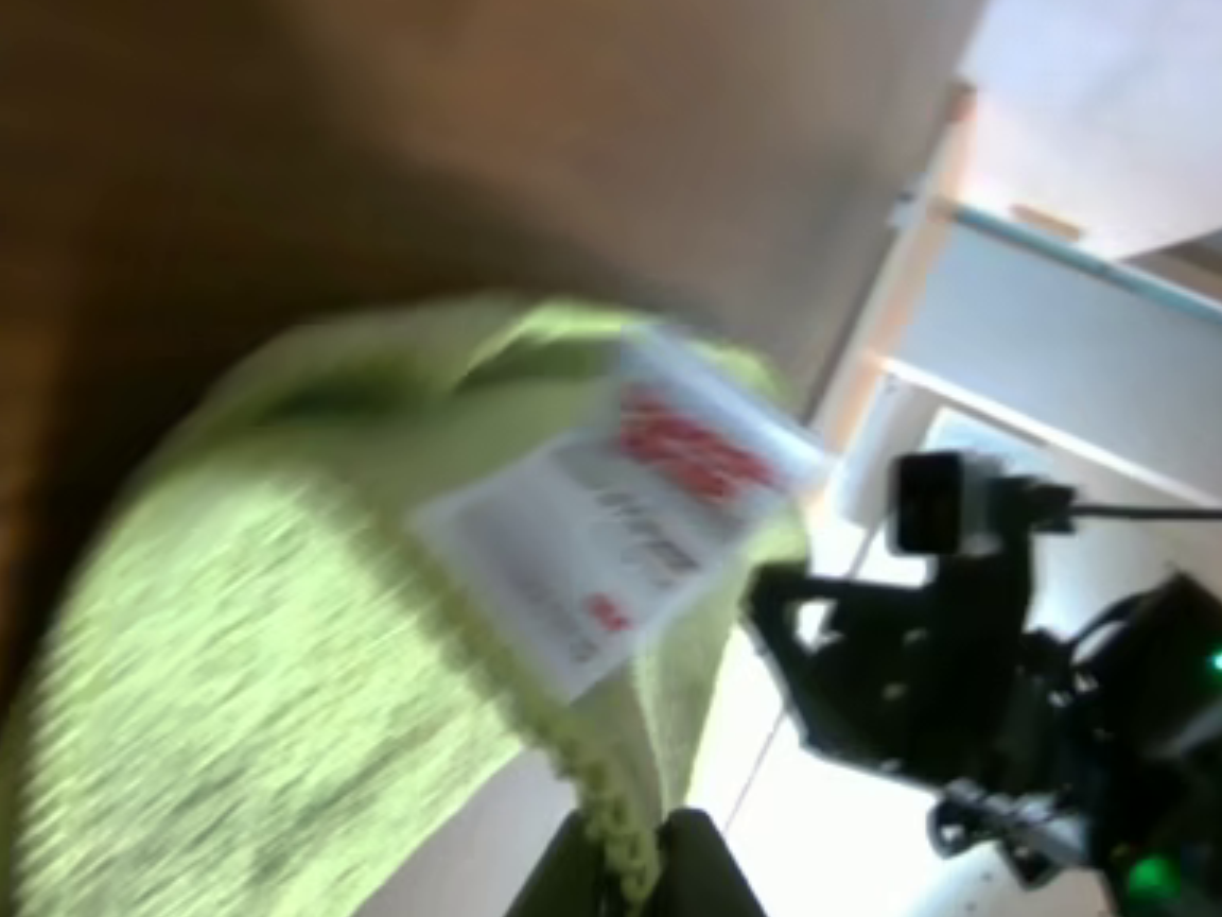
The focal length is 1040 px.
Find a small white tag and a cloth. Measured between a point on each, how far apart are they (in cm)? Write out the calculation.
Small white tag: at (580, 539), depth ≈ 13.1 cm
Cloth: at (278, 698), depth ≈ 14.3 cm
Offset across the image ≈ 4.8 cm
Depth offset = 14.3 − 13.1 = 1.2 cm
Straight-line distance = √(offset across the image² + depth offset²) = √(4.8² + 1.2²) = 4.9 cm
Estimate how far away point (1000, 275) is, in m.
3.100
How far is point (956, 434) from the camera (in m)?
3.293
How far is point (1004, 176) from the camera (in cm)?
174.1
